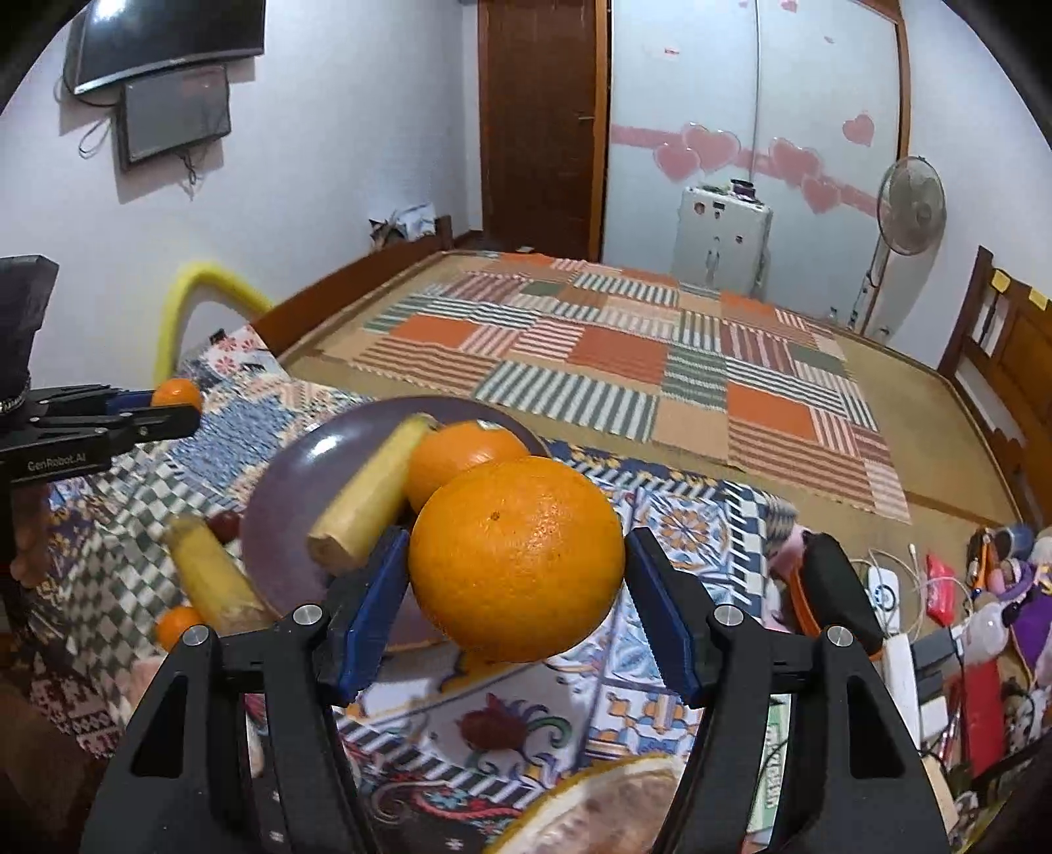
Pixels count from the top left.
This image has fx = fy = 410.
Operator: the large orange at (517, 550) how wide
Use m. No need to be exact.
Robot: approximately 0.06 m
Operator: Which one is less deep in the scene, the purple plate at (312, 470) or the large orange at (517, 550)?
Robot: the large orange
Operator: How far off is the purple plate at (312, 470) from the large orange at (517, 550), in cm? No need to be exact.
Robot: approximately 21 cm
